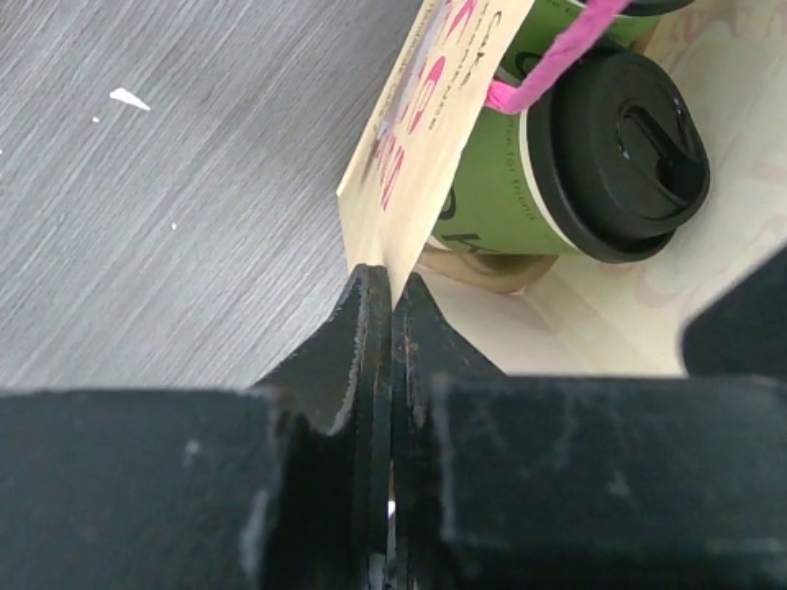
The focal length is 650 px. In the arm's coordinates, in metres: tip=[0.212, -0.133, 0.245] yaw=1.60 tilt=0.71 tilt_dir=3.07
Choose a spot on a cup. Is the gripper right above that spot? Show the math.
Cup: pixel (595, 172)
Spot straight below the gripper: (355, 164)
Gap right in the image ≈ 0.080 m
Gap up in the image ≈ 0.015 m
Image right, in the arm's axes = (cos(yaw), sin(yaw)) = (cos(1.60), sin(1.60)) = (-0.029, 1.000)
Image up, in the arm's axes = (-sin(yaw), cos(yaw)) = (-1.000, -0.029)
Move = gap right × image right + gap up × image up = 0.080 × (-0.029, 1.000) + 0.015 × (-1.000, -0.029) = (-0.017, 0.080) m
Target = tip + move = (0.212, -0.133) + (-0.017, 0.080) = (0.195, -0.053) m
Length of the move = √((-0.017)² + 0.080²) = 0.082 m
Lined up (within 0.02 m)? 0.082 ≥ 0.02, so no
